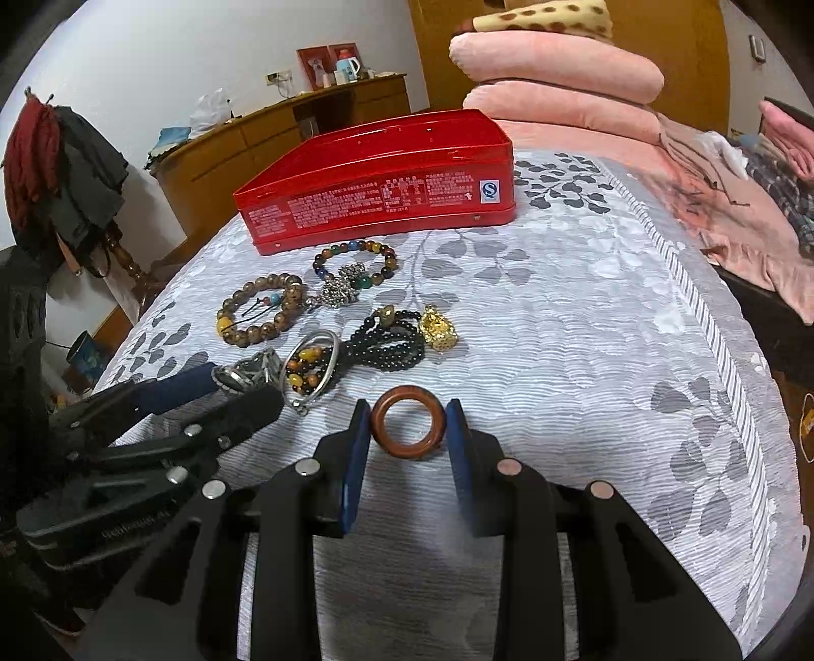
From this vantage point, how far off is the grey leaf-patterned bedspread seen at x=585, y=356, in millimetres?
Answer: 140 millimetres.
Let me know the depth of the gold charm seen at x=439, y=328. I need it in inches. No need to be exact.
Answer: 6 inches from the camera.
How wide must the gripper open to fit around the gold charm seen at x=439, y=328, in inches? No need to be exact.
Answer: 1 inch or so.
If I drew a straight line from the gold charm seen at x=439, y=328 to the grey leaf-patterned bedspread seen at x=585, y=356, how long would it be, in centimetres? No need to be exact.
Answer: Best guess: 8 centimetres.
